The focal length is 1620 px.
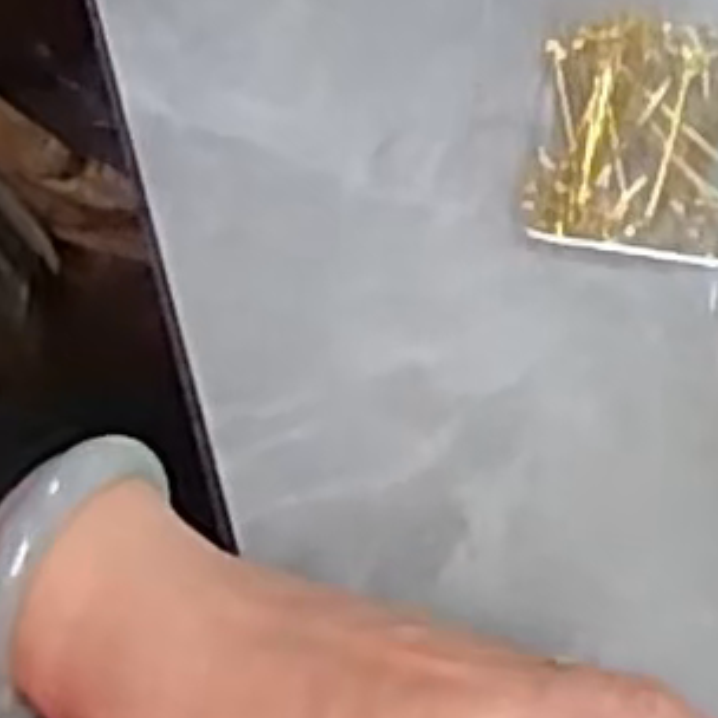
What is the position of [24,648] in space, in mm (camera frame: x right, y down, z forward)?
(-69, 60, 338)

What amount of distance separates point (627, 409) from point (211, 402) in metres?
0.104

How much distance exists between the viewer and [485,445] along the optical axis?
40.0 cm

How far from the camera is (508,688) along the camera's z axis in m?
0.324

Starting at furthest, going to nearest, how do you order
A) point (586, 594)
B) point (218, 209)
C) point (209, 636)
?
point (218, 209) → point (586, 594) → point (209, 636)

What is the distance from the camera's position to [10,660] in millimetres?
345

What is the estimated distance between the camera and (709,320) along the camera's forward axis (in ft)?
1.339

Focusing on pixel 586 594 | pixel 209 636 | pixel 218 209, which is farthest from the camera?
pixel 218 209

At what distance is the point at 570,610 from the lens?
0.387 metres

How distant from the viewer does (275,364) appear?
41.2cm

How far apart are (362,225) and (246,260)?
32 mm

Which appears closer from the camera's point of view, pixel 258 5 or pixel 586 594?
pixel 586 594

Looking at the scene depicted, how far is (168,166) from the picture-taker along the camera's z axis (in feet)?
1.422

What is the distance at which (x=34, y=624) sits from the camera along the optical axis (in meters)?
0.339

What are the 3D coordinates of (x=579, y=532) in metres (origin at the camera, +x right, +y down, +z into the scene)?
(0.053, 0.042, 0.392)

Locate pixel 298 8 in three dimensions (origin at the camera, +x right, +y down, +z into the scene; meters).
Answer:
(-0.017, -0.097, 0.448)

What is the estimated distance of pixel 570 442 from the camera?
0.399m

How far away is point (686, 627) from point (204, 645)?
0.120m

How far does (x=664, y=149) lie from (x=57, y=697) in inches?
8.10

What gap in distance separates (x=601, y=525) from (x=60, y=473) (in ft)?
0.427

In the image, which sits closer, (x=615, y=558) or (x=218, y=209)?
(x=615, y=558)

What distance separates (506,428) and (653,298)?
0.051 metres
